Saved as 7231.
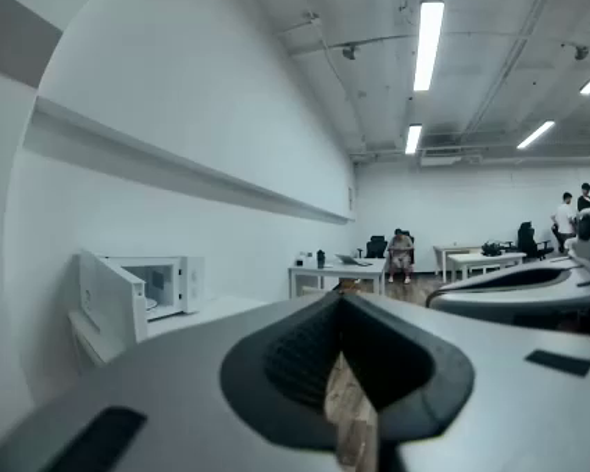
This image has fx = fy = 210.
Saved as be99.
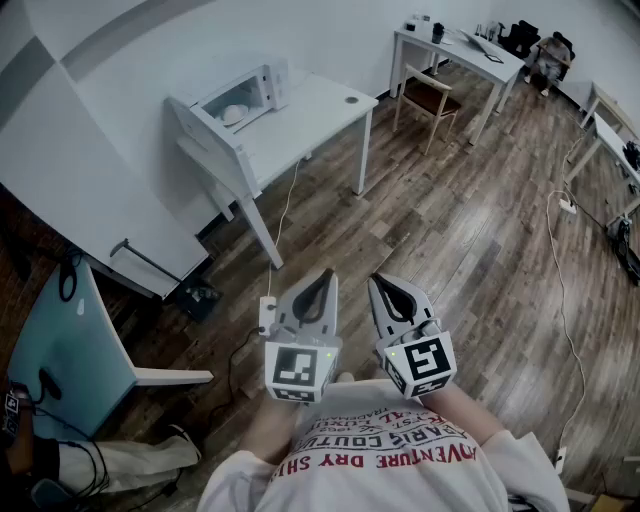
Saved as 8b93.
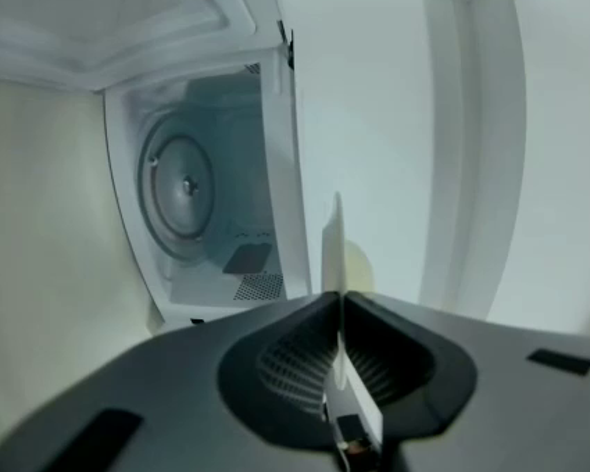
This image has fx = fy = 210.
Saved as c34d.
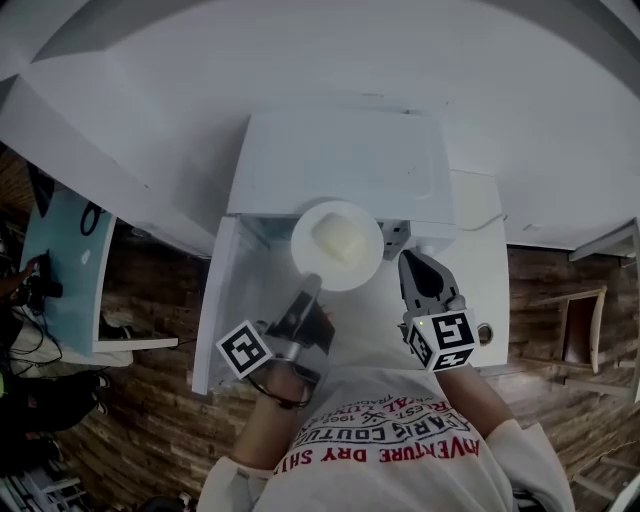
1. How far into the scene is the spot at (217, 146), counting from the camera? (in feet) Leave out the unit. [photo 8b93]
1.4
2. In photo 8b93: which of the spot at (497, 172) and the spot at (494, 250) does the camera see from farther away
spot at (494, 250)
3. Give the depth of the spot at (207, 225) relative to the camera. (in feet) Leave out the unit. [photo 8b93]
1.3
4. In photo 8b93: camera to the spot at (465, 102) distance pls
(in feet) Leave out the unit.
1.1
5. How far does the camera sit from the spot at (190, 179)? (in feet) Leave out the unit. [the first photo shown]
4.0
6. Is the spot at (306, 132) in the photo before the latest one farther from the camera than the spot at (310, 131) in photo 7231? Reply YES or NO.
NO
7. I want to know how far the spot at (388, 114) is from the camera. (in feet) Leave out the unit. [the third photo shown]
1.3
